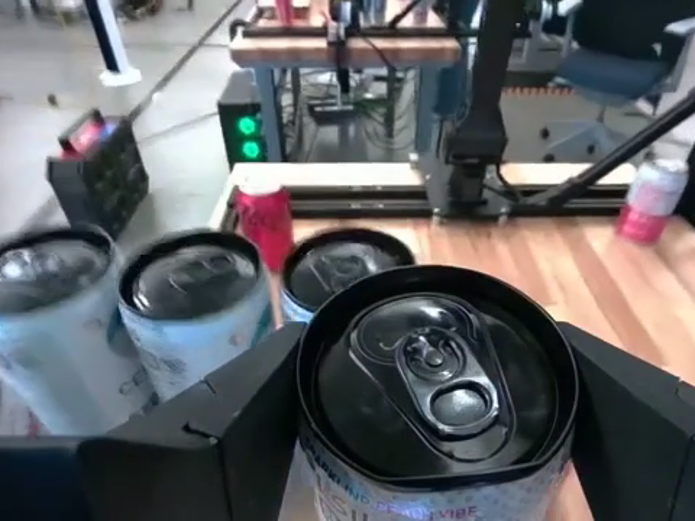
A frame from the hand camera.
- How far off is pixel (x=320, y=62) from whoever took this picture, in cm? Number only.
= 159.2
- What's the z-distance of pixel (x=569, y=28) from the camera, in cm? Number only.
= 253.1
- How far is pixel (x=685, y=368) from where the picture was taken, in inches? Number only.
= 19.6
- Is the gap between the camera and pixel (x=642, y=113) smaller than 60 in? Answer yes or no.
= No
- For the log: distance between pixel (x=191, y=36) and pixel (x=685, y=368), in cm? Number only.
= 521.6
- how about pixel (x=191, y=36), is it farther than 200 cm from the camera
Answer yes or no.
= Yes
